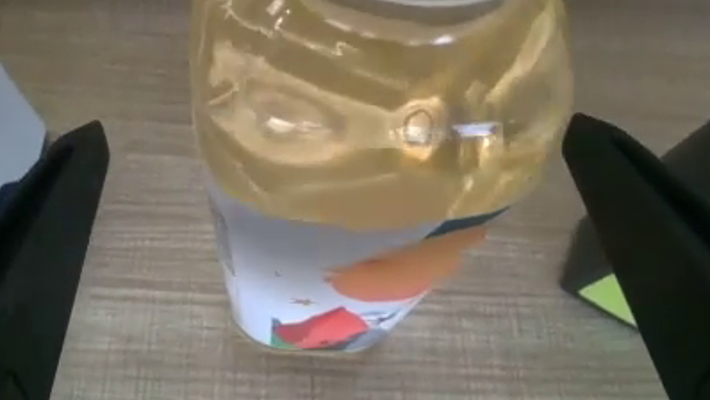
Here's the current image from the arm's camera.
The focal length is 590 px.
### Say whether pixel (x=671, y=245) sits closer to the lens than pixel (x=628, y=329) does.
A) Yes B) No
A) Yes

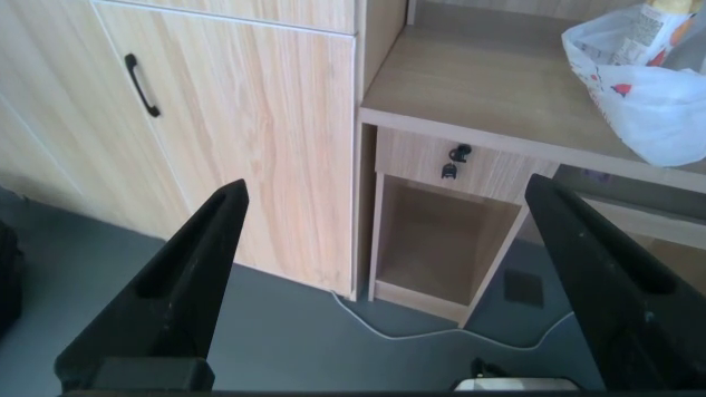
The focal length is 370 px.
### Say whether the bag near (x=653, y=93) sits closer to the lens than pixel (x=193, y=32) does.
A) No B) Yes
B) Yes

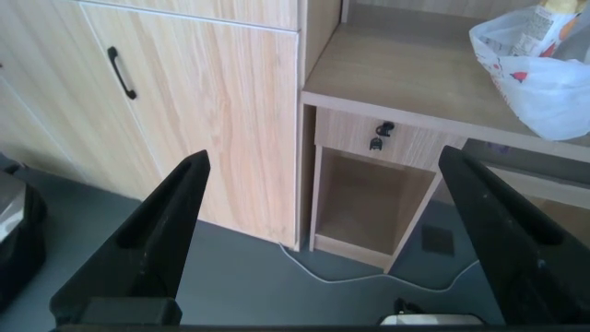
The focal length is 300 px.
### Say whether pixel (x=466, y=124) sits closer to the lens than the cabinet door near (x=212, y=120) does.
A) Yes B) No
A) Yes

